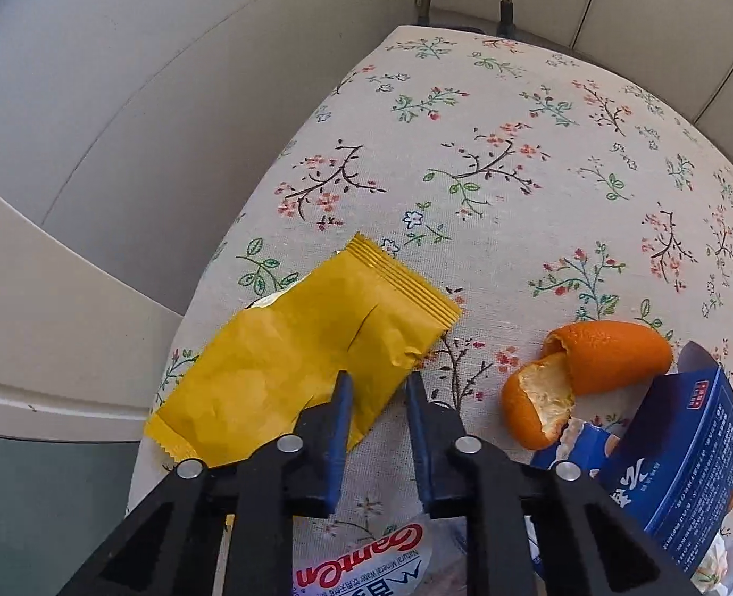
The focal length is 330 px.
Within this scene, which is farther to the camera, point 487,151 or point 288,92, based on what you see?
point 288,92

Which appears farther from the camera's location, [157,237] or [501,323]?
[157,237]

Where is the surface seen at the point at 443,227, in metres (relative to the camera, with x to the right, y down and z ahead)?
(0.035, -0.033, 0.146)

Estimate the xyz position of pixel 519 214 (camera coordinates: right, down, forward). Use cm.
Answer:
(7.5, -4.2, 14.5)

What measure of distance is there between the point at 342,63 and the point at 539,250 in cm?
45.8

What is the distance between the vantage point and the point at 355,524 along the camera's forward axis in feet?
0.357

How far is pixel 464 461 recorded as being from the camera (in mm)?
71

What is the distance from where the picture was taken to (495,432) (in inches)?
4.64

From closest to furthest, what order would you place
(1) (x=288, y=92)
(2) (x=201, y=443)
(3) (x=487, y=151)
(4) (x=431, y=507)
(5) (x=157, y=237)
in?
(4) (x=431, y=507), (2) (x=201, y=443), (3) (x=487, y=151), (5) (x=157, y=237), (1) (x=288, y=92)

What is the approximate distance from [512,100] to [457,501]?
0.222 meters

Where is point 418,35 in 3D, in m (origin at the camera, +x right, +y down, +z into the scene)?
(0.042, -0.226, 0.213)

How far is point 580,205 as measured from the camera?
144 mm

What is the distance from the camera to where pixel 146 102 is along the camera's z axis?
185 millimetres

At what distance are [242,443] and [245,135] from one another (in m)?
0.327

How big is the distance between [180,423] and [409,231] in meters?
0.131

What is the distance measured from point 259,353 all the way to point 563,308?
13.2cm

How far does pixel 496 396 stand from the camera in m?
0.123

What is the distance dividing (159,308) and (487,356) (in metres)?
0.162

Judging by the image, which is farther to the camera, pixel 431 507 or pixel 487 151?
pixel 487 151

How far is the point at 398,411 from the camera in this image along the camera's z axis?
0.403 ft

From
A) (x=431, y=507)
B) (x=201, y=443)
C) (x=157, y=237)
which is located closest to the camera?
(x=431, y=507)

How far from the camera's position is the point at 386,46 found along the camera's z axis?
0.209m

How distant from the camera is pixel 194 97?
0.751 feet
